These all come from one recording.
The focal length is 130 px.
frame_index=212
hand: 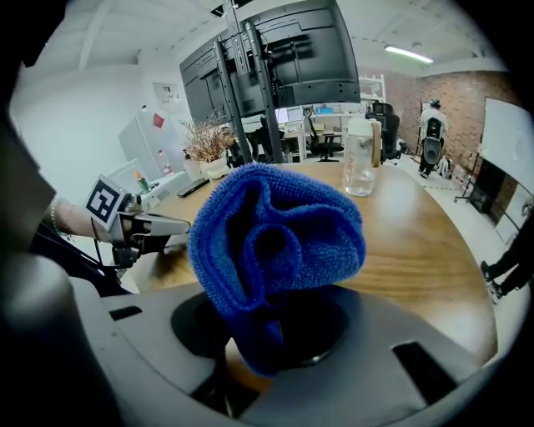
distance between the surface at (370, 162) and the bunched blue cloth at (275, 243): 25.8 cm
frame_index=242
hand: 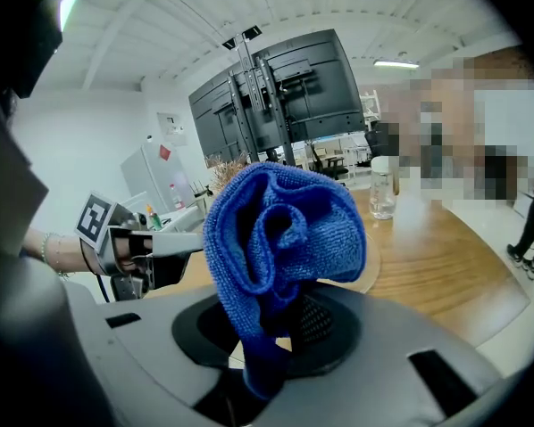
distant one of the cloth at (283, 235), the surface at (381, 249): The surface at (381, 249)
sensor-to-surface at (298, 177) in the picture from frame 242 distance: 6.7 cm
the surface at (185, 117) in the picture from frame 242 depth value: 195.5 cm
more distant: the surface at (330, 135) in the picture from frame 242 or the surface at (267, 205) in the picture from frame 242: The surface at (330, 135) in the picture from frame 242
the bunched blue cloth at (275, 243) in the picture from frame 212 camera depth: 6.9 cm
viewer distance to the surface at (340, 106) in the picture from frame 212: 216.9 cm
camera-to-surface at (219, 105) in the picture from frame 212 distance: 67.8 cm
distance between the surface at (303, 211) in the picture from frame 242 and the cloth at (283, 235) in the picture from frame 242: 1.7 cm
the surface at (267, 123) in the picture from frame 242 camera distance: 72.1 cm
